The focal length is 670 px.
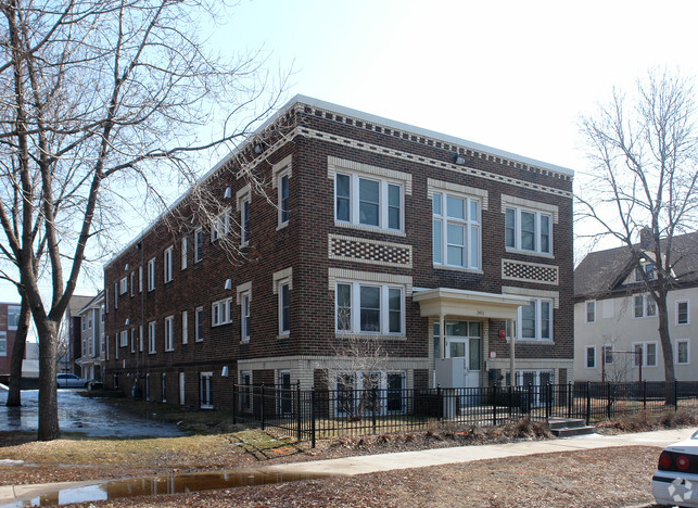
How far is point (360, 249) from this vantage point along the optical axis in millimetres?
19047

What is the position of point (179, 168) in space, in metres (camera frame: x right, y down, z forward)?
(-3.24, -1.63, 12.73)

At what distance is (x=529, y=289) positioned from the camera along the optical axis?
23241mm

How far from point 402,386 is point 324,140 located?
7.47m

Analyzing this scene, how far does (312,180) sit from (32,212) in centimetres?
707

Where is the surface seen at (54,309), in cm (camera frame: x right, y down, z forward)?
(-646, 123, 1463)

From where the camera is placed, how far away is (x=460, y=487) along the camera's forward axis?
947cm

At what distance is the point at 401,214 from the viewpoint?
2014 cm

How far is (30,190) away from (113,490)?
738 cm

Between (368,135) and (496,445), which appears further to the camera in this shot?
(368,135)

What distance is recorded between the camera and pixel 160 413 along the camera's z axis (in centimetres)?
2431

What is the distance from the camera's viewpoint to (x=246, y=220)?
2204 cm

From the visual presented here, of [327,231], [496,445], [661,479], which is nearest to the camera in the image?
[661,479]

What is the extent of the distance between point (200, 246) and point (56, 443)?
13961mm

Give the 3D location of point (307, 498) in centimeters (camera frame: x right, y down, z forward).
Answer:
(-54, 322, 878)

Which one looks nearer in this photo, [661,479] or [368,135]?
[661,479]

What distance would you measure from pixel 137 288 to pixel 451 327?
21401 millimetres

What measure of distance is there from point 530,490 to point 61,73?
32.9 ft

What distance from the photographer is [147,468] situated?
38.2 ft

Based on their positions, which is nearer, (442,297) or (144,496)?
(144,496)

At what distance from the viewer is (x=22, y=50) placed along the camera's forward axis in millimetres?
11157

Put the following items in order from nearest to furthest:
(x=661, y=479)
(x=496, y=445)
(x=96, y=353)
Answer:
(x=661, y=479) → (x=496, y=445) → (x=96, y=353)

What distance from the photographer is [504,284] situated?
22.5m
